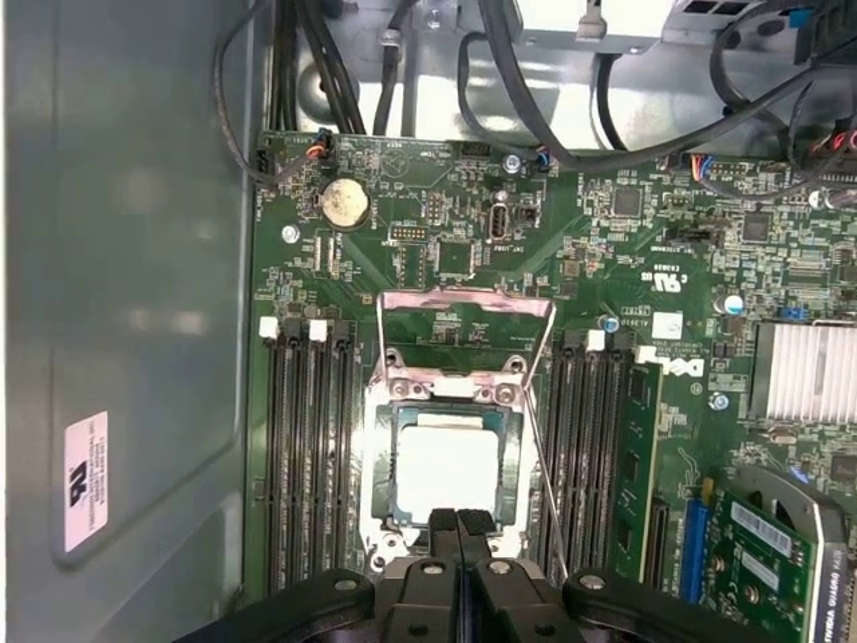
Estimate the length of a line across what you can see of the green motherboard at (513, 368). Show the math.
Physical span ≈ 22.8 cm
Endpoints: (251, 368), (764, 369)
Apparent span = sqrt((764 - 251)^2 + (369 - 368)^2) = 513 px
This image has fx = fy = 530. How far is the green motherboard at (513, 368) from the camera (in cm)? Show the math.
Depth = focal length * physical span / apparent span = 530 * 22.8 / 513 = 23.6 cm
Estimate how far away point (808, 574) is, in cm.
17.2
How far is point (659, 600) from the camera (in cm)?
9.9
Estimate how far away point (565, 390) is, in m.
0.236
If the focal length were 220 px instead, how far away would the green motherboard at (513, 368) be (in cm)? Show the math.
Depth = focal length * physical span / apparent span = 220 * 22.8 / 513 = 9.8 cm
